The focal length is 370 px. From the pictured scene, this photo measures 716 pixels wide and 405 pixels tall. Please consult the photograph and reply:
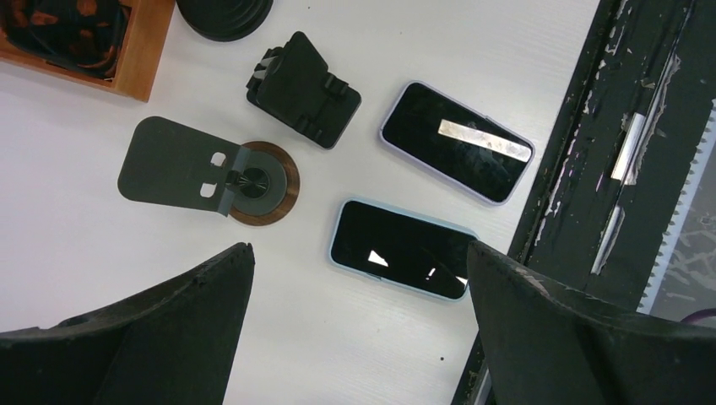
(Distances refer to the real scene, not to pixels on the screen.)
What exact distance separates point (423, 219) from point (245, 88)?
246 mm

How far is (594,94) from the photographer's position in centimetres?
36.9

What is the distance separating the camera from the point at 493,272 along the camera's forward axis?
11.7 cm

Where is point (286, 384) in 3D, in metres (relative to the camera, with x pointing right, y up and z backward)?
(-0.085, -0.200, -0.402)

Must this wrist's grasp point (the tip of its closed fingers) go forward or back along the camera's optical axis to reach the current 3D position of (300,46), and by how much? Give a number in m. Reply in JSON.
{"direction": "forward", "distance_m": 0.151}

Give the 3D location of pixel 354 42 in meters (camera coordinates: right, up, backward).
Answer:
(-0.010, 0.176, -0.396)

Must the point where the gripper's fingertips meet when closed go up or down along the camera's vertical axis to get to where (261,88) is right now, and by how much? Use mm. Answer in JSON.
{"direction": "up", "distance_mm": 113}

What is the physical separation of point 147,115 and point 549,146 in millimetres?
448

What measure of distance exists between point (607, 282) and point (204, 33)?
50.4 centimetres

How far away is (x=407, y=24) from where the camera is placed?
1.279 feet

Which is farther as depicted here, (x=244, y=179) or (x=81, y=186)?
(x=81, y=186)

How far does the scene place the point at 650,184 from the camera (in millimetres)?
360

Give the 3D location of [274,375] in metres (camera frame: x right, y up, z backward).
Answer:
(-0.099, -0.191, -0.403)

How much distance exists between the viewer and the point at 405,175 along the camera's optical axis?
389 millimetres

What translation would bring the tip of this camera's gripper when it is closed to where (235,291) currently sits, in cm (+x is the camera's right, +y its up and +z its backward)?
(-4.2, -1.2, 2.4)

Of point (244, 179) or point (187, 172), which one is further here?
point (244, 179)

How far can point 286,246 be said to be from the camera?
0.403 m

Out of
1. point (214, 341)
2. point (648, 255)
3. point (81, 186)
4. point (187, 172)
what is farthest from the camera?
point (81, 186)

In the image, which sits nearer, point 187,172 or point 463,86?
point 187,172

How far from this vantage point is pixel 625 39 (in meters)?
0.366

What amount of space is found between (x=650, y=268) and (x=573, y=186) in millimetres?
109

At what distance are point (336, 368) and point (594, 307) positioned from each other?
36.1 cm

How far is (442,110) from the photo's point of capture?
37.5 centimetres

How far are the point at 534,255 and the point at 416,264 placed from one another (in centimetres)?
12.1

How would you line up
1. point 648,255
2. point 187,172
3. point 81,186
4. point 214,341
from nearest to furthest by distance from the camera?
point 214,341
point 187,172
point 648,255
point 81,186

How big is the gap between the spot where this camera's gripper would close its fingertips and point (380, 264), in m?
0.236

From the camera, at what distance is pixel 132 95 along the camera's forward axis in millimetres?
397
